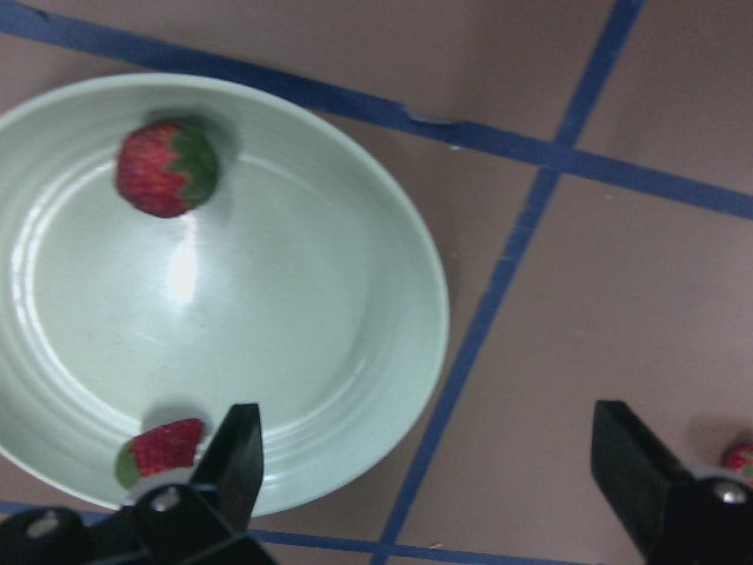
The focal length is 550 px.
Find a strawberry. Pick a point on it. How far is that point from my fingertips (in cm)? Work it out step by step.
Where the fingertips would meet: at (425, 414), depth ≈ 15.9 cm
Strawberry: at (168, 167), depth ≈ 17.6 cm
Ahead = object depth - fingertip depth = 17.6 - 15.9 = 1.7 cm
Right of the fingertips ≈ -8.1 cm
Down from the fingertips ≈ -7.5 cm
Straight-line distance = sqrt(ahead^2 + right^2 + down^2) = sqrt(1.7^2 + (-8.1)^2 + (-7.5)^2) = 11.2 cm
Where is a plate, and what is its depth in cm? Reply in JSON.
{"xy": [291, 297], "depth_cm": 21.8}
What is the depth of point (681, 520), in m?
0.09
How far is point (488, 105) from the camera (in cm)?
19.0
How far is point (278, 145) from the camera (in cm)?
17.9
